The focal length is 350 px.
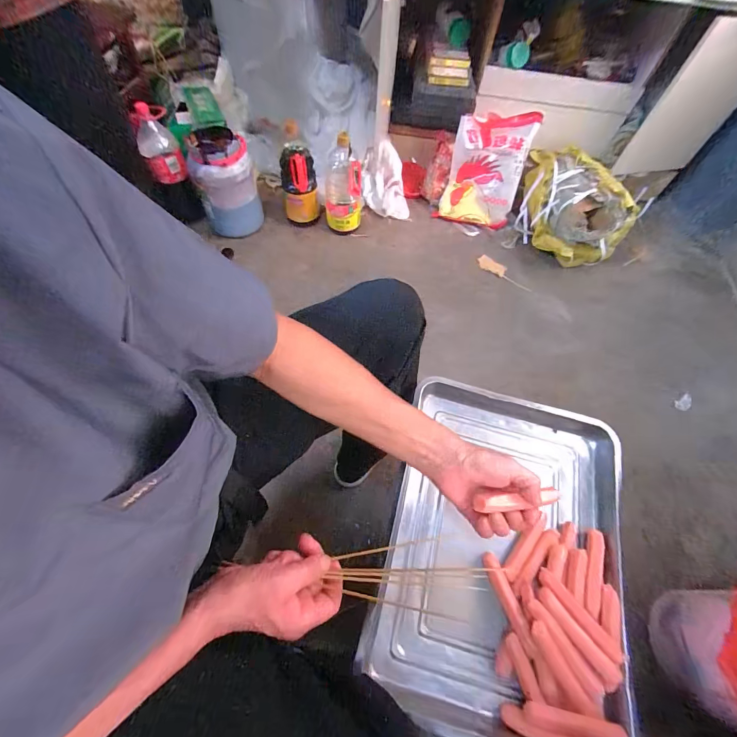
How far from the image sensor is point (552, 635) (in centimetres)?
42.4

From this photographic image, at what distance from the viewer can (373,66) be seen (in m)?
1.085

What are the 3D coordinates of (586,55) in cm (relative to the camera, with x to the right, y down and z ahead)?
(59.9, -86.0, 94.7)

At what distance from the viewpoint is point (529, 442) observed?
0.585m

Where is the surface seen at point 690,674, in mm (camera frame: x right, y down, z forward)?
(541, 514, 592)

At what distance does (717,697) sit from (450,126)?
1416mm

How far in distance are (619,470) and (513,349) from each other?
1.526 ft

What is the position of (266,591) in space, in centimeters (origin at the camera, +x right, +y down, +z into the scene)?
(-9.1, 19.8, 31.2)

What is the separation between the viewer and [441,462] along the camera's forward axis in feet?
1.251

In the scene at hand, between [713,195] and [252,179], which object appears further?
[713,195]

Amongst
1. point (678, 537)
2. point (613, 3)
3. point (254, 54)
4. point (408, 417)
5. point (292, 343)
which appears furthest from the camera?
point (254, 54)

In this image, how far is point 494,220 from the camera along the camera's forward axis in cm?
116.4

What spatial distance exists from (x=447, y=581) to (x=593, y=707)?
0.641 ft

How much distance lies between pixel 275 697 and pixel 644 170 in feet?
5.346

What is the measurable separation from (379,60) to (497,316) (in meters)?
0.881

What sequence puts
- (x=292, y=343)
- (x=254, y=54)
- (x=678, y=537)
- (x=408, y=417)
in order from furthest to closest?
(x=254, y=54)
(x=678, y=537)
(x=408, y=417)
(x=292, y=343)

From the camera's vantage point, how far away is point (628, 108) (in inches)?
40.31

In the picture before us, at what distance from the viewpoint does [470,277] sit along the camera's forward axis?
1.085 m

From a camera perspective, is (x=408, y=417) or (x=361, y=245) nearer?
(x=408, y=417)

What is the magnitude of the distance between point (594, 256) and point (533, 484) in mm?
963

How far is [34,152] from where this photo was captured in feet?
0.483

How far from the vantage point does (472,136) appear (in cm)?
108.1
